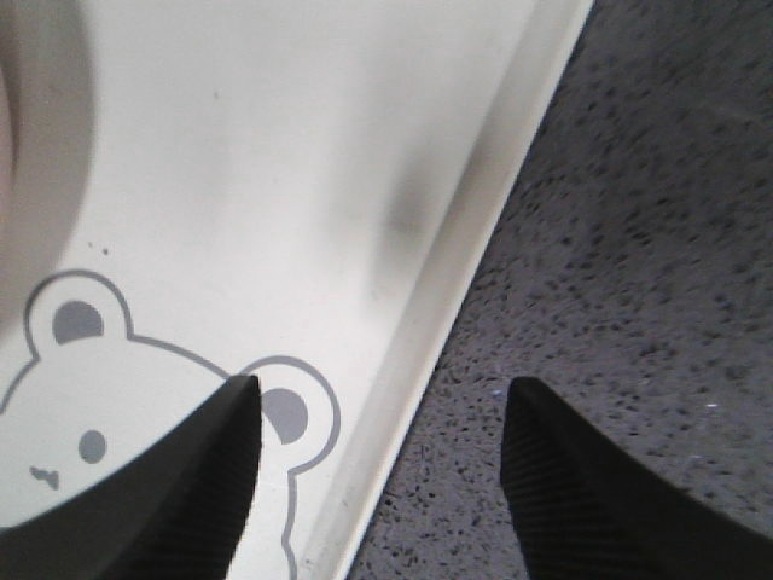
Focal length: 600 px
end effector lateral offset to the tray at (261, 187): 1.5 inches left
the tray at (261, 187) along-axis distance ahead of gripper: 2.9 inches
